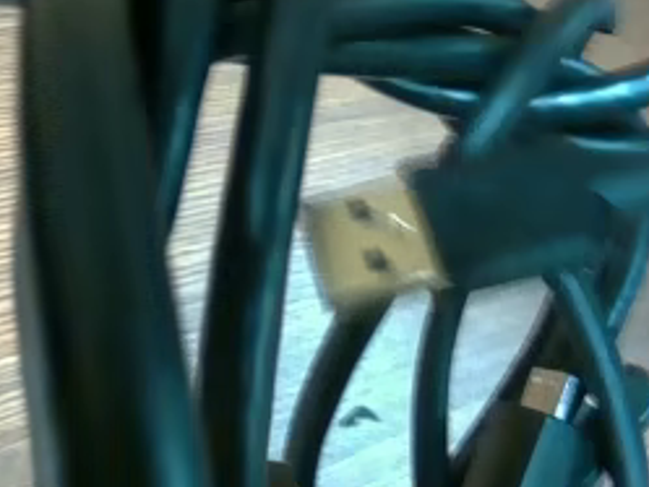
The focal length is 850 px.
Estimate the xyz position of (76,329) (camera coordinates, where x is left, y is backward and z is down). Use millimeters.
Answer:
(17, -56, 6)

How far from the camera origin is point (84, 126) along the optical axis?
2.30 inches

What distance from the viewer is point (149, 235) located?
0.058m

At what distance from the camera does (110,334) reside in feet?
0.182

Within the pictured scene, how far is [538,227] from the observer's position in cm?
11.9

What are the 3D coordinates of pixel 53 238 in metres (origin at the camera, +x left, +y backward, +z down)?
(0.019, -0.057, 0.000)

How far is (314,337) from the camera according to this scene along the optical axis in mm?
338

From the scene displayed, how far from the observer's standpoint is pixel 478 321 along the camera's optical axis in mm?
397

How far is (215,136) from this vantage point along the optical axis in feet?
1.100

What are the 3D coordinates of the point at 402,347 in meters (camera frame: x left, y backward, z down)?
(-0.032, -0.367, 0.044)

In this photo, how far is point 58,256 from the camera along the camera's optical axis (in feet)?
0.186

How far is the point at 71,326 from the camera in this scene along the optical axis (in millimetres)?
56
